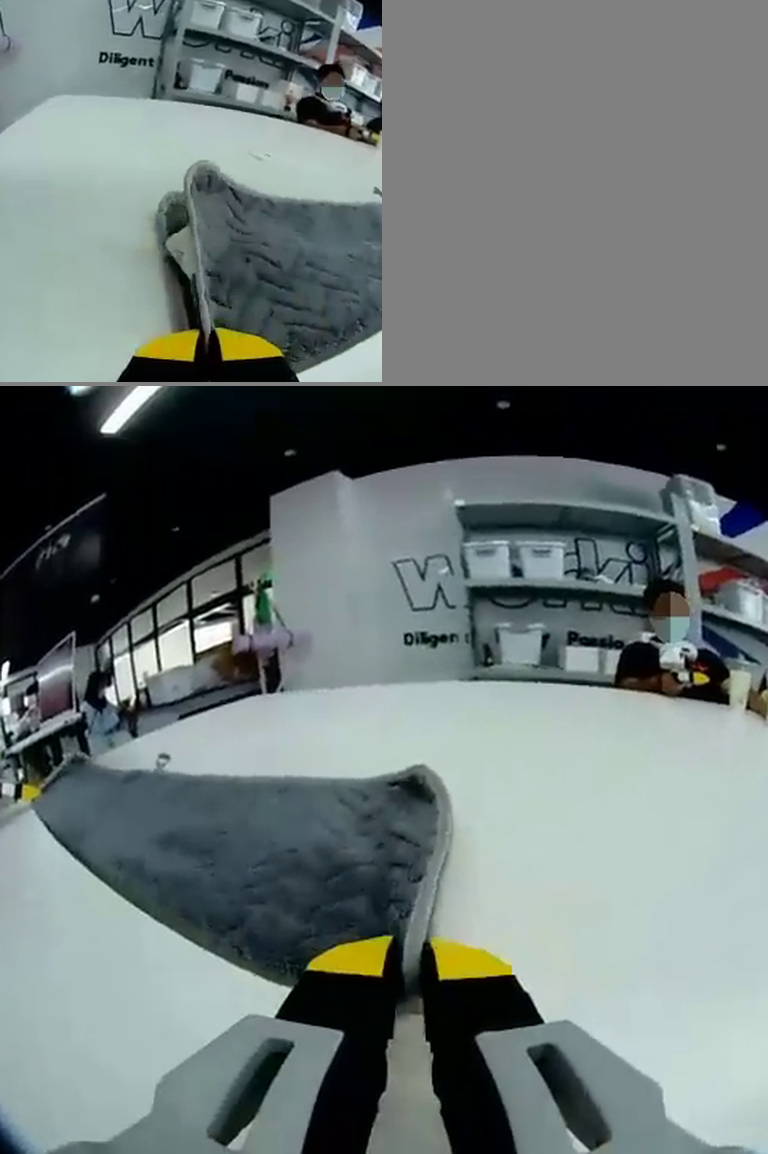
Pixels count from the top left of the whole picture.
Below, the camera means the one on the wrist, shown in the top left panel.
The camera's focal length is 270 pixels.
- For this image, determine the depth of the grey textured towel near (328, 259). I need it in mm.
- It's roughly 198 mm from the lens.
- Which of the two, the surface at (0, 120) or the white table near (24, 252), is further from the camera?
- the surface at (0, 120)
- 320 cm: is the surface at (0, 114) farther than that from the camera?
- nope
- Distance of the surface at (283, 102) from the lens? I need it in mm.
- Looks like 2355 mm.
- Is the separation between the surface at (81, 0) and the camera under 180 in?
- yep
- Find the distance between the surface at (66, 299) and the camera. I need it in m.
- 0.132 m or so.
